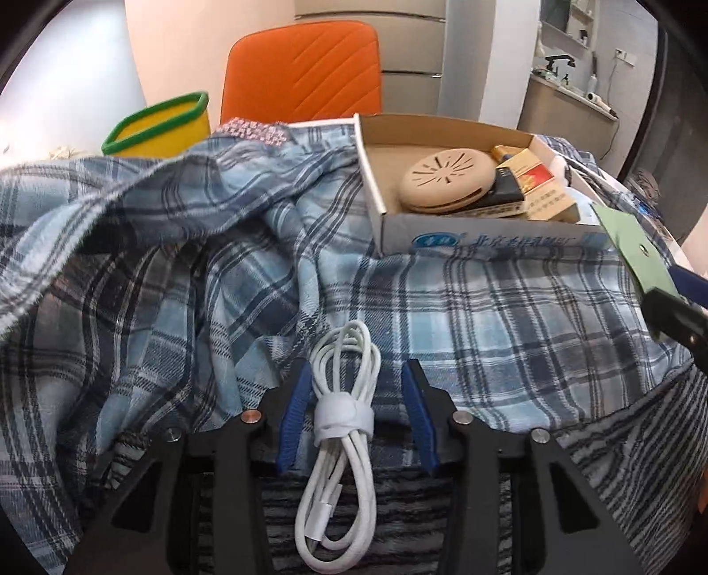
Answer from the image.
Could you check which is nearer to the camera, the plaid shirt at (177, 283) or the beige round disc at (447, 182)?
the plaid shirt
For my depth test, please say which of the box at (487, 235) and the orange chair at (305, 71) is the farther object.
the orange chair
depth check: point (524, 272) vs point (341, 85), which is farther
point (341, 85)
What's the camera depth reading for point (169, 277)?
14.3 cm
